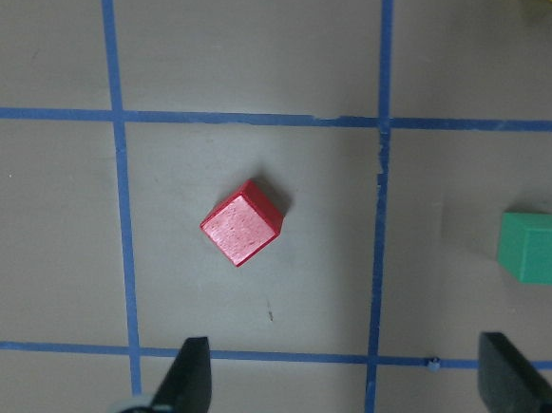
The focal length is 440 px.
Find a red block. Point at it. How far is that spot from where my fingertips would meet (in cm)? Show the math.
Where the fingertips would meet: pixel (340, 344), depth ≈ 16.0 cm
Red block: pixel (245, 222), depth ≈ 36.5 cm
Ahead = object depth − fingertip depth = 36.5 − 16.0 = 20.5 cm
Right of the fingertips ≈ -6.3 cm
Down from the fingertips ≈ -2.8 cm
Distance = √(ahead² + right² + down²) = √(20.5² + (-6.3)² + (-2.8)²) = 21.6 cm
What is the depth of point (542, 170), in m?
0.402
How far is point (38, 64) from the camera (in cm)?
38.9
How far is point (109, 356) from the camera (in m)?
0.453
